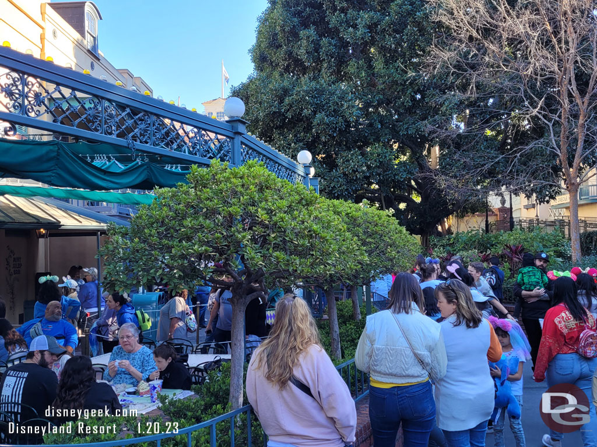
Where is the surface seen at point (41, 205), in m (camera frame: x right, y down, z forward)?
(-6.41, -0.46, 11.97)

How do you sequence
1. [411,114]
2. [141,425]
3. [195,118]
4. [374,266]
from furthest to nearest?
[411,114] > [374,266] > [195,118] > [141,425]

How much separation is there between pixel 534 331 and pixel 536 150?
1120 centimetres

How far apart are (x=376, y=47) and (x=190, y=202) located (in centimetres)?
1676

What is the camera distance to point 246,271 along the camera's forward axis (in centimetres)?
431

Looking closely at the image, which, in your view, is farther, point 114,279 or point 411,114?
point 411,114

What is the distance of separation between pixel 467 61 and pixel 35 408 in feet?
54.9

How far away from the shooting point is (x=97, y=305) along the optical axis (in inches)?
426

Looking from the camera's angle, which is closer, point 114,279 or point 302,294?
point 114,279

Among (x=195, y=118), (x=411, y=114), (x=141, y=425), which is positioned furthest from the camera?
(x=411, y=114)

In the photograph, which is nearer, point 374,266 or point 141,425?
point 141,425

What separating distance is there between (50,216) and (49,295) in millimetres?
3237

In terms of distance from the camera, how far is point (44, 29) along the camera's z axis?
14328 millimetres

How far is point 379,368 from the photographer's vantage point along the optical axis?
139 inches

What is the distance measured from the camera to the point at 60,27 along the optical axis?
1552cm

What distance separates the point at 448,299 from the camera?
391cm

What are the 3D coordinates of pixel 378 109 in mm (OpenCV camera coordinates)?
(3232, -4596, 19391)

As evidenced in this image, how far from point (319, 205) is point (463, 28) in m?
14.0

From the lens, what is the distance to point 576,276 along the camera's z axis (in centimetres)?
606

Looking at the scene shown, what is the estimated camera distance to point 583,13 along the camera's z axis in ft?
48.5

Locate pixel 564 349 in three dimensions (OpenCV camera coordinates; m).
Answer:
(2.58, 1.23, 4.68)

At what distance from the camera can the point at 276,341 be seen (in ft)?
9.43

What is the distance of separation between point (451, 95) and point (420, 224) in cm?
658
